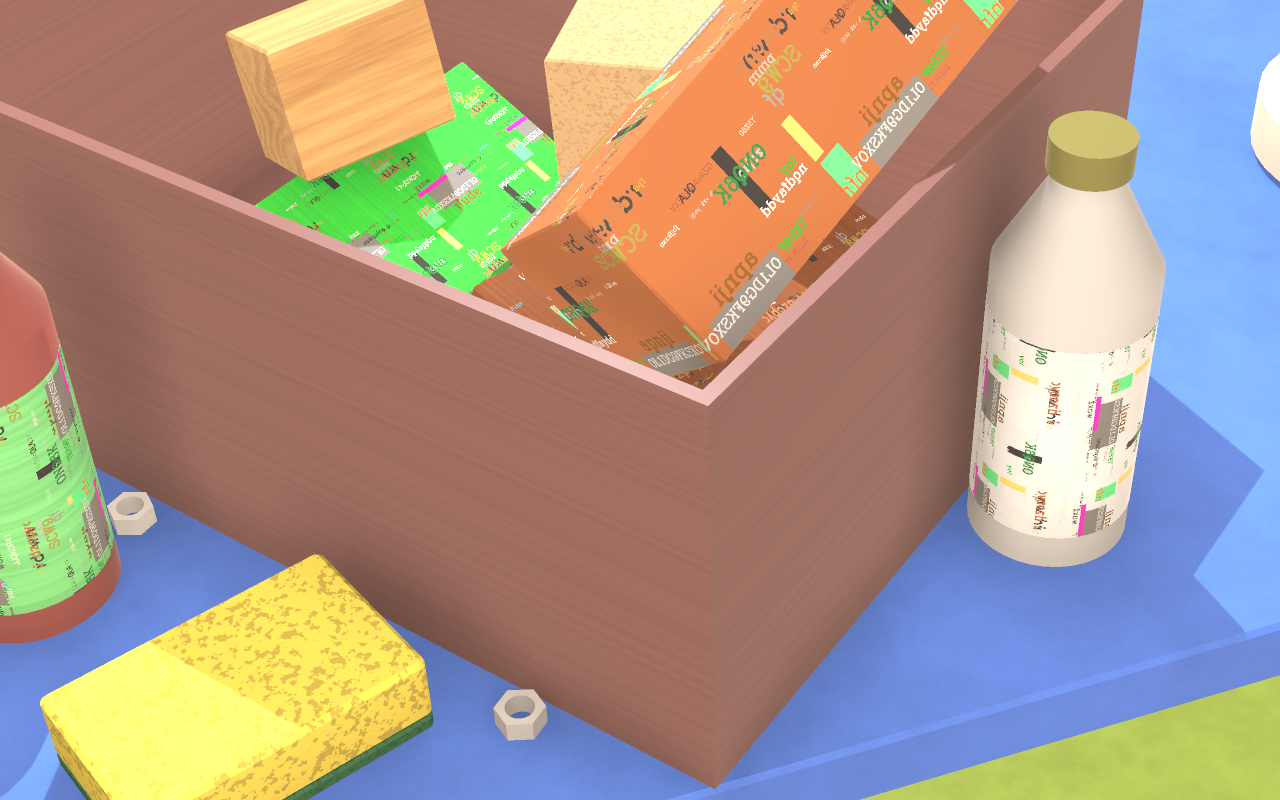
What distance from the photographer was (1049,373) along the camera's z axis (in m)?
0.70

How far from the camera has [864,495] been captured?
70.2 centimetres

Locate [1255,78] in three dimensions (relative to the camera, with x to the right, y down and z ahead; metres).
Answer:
(0.314, -0.164, 1.022)

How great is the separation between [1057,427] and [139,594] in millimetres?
349

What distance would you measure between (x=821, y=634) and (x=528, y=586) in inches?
4.33

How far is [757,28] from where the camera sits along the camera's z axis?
0.64 metres

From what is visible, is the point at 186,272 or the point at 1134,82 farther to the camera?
the point at 1134,82

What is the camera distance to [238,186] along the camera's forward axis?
97.2 cm

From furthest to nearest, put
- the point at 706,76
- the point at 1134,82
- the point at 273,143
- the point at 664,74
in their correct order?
the point at 1134,82 > the point at 273,143 > the point at 664,74 > the point at 706,76

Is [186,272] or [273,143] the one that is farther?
[273,143]

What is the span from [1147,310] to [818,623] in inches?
6.21

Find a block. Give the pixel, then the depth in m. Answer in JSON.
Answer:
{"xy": [340, 81], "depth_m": 0.828}

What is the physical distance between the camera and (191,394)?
74.3 centimetres

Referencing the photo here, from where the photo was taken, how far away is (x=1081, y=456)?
0.72 metres

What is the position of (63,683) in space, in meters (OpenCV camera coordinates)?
(-0.210, 0.103, 0.731)

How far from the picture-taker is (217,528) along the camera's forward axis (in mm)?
789

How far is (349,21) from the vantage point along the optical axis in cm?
82.1

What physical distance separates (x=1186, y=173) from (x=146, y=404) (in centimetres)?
50.1
